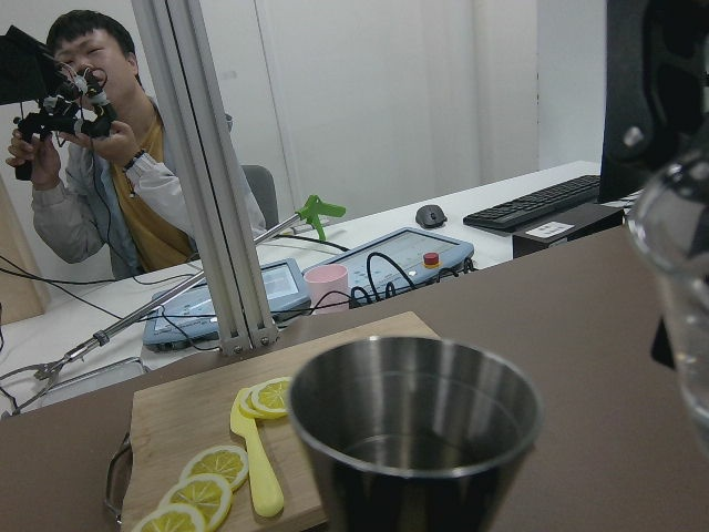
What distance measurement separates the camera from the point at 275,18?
2347mm

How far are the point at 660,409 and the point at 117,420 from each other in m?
0.521

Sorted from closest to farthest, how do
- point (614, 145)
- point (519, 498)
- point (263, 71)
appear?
point (614, 145), point (519, 498), point (263, 71)

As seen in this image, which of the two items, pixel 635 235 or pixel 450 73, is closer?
pixel 635 235

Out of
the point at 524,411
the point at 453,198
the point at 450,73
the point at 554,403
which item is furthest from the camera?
the point at 450,73

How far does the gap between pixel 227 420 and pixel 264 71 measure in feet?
7.242

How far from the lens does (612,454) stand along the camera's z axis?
0.404m

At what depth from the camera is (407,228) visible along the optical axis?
1.190m

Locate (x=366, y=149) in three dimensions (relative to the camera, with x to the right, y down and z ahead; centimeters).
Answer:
(5.8, -62.8, 270.0)

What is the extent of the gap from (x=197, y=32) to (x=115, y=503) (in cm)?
43.2

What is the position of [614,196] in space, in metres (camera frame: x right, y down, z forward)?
(0.438, -0.122, 0.870)

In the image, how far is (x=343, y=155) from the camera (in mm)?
2667

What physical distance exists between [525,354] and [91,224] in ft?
3.660

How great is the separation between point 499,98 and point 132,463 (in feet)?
7.468

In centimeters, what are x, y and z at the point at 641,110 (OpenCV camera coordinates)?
(8.2, -4.6, 14.8)

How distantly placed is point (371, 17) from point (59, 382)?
2272 mm

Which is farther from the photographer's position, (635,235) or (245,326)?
(245,326)

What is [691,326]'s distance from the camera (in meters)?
0.119

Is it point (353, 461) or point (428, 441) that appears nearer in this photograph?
point (353, 461)

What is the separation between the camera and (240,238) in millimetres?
581

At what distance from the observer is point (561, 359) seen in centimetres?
52.7

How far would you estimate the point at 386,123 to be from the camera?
2697 millimetres

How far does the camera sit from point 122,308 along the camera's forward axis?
1.071 meters
